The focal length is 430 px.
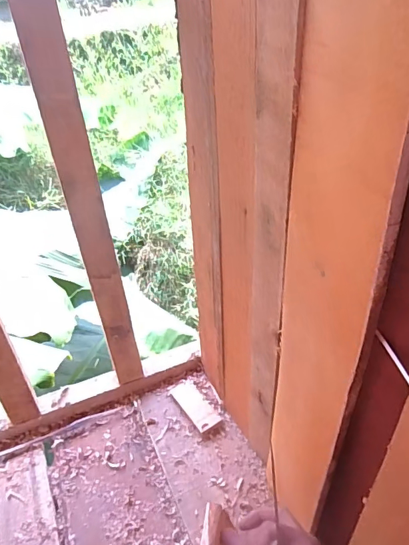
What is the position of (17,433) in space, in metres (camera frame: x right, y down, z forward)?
(-0.340, 0.293, 0.778)

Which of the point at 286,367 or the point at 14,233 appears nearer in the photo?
the point at 286,367

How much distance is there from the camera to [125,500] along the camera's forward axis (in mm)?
701

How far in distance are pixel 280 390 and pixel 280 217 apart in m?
0.253

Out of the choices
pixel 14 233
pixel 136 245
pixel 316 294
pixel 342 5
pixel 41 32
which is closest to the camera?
pixel 342 5

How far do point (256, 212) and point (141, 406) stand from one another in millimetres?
515

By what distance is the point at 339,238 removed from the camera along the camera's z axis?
358mm

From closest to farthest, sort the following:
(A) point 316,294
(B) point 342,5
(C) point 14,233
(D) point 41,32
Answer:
1. (B) point 342,5
2. (A) point 316,294
3. (D) point 41,32
4. (C) point 14,233

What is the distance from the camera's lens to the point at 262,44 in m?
0.372

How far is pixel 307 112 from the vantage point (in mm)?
349

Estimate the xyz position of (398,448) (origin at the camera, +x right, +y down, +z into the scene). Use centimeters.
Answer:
(17.0, 15.4, 37.5)

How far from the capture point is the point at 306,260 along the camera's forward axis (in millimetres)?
414

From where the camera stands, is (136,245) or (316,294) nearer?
(316,294)

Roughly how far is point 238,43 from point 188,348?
62.7 centimetres

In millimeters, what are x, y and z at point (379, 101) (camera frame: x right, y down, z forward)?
(111, -109, 272)

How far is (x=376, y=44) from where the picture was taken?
263 mm

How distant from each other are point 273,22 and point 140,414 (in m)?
0.692

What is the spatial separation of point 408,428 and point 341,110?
0.260m

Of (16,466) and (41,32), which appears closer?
(41,32)

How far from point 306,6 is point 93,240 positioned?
456 millimetres

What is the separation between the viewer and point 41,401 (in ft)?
2.642

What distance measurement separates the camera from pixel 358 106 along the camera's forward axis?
292 millimetres

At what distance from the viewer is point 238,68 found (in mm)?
417
